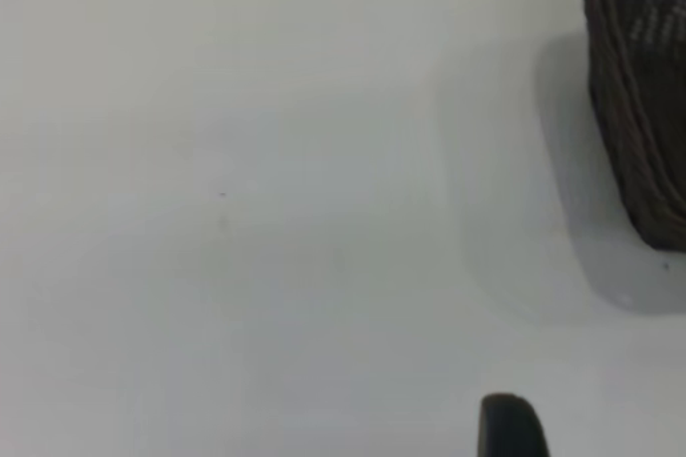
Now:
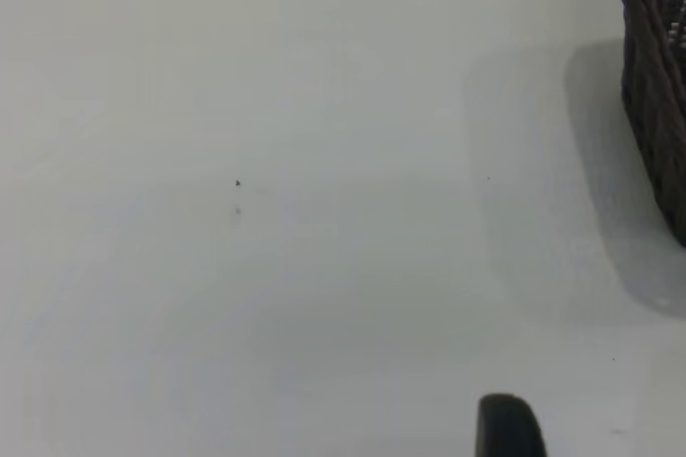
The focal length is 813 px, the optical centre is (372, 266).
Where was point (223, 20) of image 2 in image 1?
[195, 25]
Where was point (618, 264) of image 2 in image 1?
[585, 263]
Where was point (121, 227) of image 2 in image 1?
[107, 242]
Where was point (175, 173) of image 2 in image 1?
[156, 186]
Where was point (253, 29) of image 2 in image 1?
[226, 34]
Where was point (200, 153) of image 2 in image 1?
[180, 165]
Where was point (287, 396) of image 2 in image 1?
[274, 404]
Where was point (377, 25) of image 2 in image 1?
[348, 26]
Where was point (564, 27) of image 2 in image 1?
[531, 22]
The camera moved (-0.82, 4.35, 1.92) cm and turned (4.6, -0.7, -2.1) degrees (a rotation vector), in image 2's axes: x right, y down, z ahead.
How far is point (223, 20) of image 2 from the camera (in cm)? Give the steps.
Match in image 1: (195, 25)
Lens distortion: small
With the camera's turn undone = (195, 25) rotated by (-4.6, 0.7, 2.1) degrees = (216, 89)
Parallax in y = 89 - 20 = 69 px
Pixels from centre = 89 - 266 = -177 px
Depth = (focal length × move down - pixels from centre × move ahead) / parallax = (813 × 4.35 - (-177) × 1.92) / 69 = (3536.55 - (-339.84)) / 69 = 3876.39 / 69 = 56.2 cm
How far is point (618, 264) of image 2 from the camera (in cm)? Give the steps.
Match in image 1: (585, 263)
Lens distortion: small
With the camera's turn undone = (585, 263) rotated by (-4.6, 0.7, 2.1) degrees = (595, 337)
Parallax in y = 337 - 264 = 73 px
Pixels from centre = 337 - 266 = 71 px
Depth = (focal length × move down - pixels from centre × move ahead) / parallax = (813 × 4.35 - 71 × 1.92) / 73 = (3536.55 - 136.32) / 73 = 3400.23 / 73 = 46.6 cm
